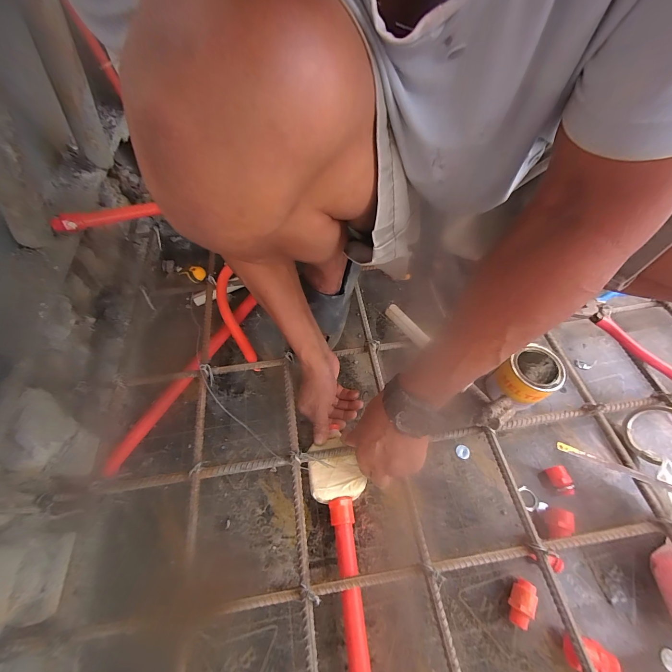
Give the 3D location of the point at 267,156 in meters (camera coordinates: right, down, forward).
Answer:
(-0.031, -0.081, 0.136)

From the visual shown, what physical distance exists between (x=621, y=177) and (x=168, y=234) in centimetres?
78.6

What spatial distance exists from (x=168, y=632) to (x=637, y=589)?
62.1cm

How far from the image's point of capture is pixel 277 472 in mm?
477

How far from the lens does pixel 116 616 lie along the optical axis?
36.6cm

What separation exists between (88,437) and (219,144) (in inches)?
21.92

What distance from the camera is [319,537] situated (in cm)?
43.5

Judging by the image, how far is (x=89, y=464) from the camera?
47.7cm

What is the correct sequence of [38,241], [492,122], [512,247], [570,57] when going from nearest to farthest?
[570,57] → [492,122] → [512,247] → [38,241]

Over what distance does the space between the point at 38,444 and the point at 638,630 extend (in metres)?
0.828

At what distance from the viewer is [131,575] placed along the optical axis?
391 millimetres

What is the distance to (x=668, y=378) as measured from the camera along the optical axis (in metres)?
0.483

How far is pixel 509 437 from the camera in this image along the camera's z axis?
0.521m

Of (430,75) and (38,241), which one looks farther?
(38,241)

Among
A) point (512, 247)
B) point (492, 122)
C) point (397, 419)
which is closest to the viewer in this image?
point (492, 122)

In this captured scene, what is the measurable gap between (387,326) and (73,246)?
0.562 metres

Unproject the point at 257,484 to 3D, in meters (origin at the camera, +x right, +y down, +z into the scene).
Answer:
(-0.123, 0.233, 0.470)

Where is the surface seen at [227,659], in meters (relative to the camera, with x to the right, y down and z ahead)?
(-0.134, 0.399, 0.369)

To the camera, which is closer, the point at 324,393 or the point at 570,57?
the point at 570,57

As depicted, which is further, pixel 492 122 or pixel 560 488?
pixel 560 488

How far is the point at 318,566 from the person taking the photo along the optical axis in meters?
0.418

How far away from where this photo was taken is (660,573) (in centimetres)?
39.9

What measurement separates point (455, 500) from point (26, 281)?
0.718 m
